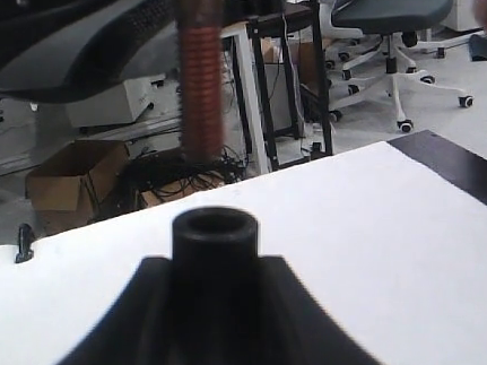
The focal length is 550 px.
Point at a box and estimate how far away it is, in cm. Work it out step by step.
Location: (68, 188)
Endpoints: (34, 208), (127, 158)
Apparent span = sqrt((127 - 34)^2 + (208 - 158)^2) = 106 px
Real span: about 40.9 cm
Depth = focal length * real span / apparent span = 550 * 40.9 / 106 = 212.2 cm
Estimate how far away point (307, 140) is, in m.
2.524
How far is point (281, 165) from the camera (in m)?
2.326
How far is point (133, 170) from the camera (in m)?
2.146
